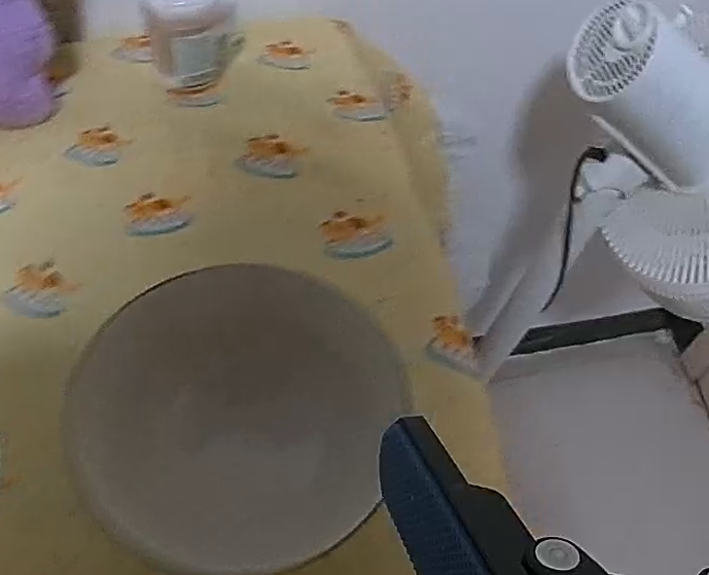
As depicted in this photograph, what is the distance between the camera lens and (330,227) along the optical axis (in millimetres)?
365

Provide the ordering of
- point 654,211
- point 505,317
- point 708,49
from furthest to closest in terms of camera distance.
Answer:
point 505,317 > point 654,211 > point 708,49

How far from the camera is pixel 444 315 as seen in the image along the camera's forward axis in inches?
13.48

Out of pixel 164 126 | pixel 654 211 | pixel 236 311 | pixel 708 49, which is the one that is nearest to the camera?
pixel 236 311

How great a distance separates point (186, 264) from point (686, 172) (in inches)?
15.73

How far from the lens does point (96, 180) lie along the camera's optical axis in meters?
0.365

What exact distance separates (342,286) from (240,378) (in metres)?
0.098

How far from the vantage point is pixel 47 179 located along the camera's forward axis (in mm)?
362

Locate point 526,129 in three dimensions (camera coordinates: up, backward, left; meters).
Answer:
(0.168, -0.668, -0.195)

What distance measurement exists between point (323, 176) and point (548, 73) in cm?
35.1

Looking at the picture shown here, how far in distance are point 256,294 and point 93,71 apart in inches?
11.05

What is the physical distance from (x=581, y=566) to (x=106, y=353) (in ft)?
0.653

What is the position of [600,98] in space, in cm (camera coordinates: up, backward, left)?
(13.3, -43.1, -18.8)

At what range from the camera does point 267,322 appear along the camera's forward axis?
0.859 ft

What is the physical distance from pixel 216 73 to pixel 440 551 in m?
0.401

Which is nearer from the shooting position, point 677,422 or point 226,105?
point 226,105

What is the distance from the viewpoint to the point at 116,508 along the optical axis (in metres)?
0.199

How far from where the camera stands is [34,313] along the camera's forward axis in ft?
1.011

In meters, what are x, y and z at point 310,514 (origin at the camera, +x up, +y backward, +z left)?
(-0.081, -0.216, 0.013)

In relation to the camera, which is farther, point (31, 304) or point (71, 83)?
point (71, 83)

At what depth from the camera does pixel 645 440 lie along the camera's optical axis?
110.9 centimetres

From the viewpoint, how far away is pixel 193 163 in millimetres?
382

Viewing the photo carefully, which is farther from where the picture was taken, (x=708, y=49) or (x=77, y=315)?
(x=708, y=49)
